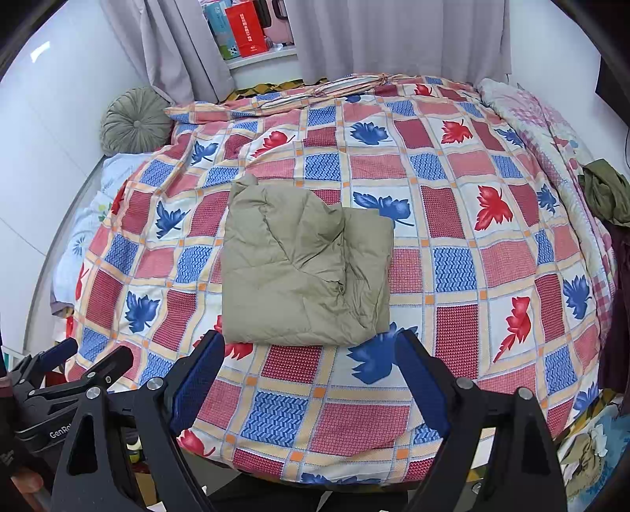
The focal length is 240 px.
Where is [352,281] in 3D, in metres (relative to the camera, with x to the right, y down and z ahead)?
(0.071, 0.018, 0.385)

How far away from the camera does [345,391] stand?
1.211 ft

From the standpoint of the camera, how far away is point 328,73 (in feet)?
2.601

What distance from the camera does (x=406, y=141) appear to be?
0.599m

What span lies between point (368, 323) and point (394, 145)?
52.9cm

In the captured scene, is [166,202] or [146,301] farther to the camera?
[166,202]

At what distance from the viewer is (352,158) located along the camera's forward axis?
23.78 inches

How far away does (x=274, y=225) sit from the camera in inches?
15.94

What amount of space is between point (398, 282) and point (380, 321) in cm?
9.5

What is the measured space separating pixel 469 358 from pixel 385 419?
0.187 m

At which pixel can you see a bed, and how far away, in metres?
[453,259], 0.437 metres

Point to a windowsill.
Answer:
(260, 58)

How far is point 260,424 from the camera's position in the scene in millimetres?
352

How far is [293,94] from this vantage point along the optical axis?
28.64 inches

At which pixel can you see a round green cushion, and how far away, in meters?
(135,119), 0.691 meters

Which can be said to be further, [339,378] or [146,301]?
[146,301]

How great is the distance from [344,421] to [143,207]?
75.4cm

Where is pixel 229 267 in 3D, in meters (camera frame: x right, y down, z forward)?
(-0.139, -0.005, 0.416)

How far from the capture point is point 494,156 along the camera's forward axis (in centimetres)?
51.7

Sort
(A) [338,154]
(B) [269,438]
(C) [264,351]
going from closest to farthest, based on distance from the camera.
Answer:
(B) [269,438]
(C) [264,351]
(A) [338,154]
